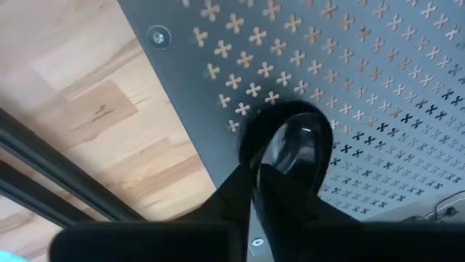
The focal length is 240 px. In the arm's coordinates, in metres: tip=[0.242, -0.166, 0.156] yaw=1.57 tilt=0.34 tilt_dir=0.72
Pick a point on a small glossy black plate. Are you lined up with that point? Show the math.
Small glossy black plate: at (290, 146)
Going straight down, the gripper lands at: (246, 148)
Offset right in the picture ≈ 0.024 m
Offset up in the picture ≈ -0.001 m
Picture right, in the arm's axes = (cos(yaw), sin(yaw)) = (cos(1.57), sin(1.57)) = (0.001, 1.000)
Picture up, in the arm's axes = (-sin(yaw), cos(yaw)) = (-1.000, 0.001)
Move = offset right × picture right + offset up × picture up = 0.024 × (0.001, 1.000) + (-0.001) × (-1.000, 0.001) = (0.001, 0.024) m
Target = tip + move = (0.242, -0.166) + (0.001, 0.024) = (0.243, -0.142) m
Length of the move = √(0.001² + 0.024²) = 0.024 m
Lined up (within 0.02 m)? 0.024 ≥ 0.02, so no
